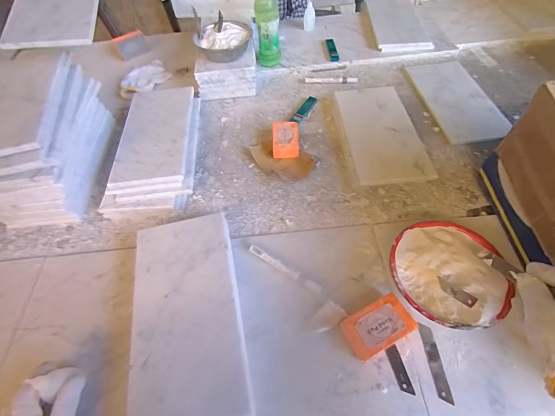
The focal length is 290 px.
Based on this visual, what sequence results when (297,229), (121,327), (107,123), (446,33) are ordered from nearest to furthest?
(121,327) → (297,229) → (107,123) → (446,33)

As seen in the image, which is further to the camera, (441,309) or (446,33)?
(446,33)

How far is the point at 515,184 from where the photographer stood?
0.48 metres

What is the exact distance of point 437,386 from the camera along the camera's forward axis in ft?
1.29

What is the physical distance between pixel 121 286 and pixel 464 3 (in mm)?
1366

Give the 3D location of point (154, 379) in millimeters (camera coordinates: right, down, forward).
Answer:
(-159, 223, 382)

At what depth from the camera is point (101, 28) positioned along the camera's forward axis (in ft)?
5.53

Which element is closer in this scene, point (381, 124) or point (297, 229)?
point (297, 229)

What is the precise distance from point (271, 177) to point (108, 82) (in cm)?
69.1

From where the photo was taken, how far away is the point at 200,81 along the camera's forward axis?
754 mm

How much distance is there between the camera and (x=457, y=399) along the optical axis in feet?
1.27

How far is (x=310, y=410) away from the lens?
0.40 m

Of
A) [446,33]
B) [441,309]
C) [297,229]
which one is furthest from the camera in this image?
[446,33]

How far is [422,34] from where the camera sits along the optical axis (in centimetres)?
90.3

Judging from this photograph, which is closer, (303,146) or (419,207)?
(419,207)

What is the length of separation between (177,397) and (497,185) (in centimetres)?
62.2

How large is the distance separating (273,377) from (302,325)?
8.3 centimetres

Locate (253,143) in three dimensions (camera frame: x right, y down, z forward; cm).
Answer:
(-5.8, -15.2, 69.7)

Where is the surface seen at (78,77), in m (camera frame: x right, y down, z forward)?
(-0.444, -0.292, 0.655)

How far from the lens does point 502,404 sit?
0.38 m

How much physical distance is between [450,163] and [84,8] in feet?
2.69

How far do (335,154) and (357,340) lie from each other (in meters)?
0.40

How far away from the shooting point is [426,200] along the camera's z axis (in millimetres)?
582
